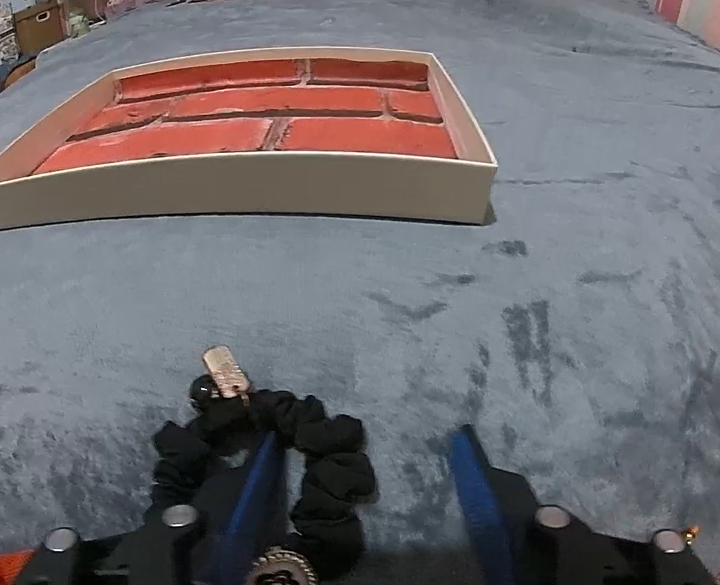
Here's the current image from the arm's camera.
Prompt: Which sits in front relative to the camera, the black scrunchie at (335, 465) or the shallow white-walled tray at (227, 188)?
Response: the black scrunchie

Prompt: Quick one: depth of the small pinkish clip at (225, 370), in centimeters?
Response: around 12.5 cm

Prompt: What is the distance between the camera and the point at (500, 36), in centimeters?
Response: around 63.8 cm

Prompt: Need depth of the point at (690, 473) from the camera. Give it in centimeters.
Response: around 10.6 cm

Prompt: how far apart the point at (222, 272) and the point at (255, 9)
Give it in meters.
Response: around 0.973 m

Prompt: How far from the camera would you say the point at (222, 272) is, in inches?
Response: around 6.7 in

